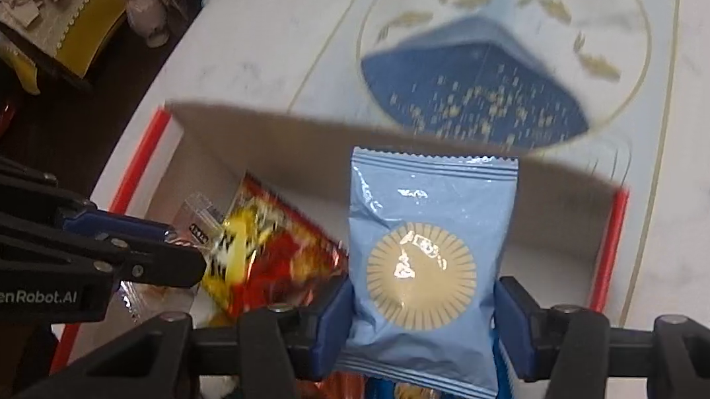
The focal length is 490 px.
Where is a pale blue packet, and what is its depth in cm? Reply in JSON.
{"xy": [428, 222], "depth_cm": 14.8}
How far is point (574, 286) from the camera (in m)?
0.289
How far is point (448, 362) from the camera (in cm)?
13.7
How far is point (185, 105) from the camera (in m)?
0.281
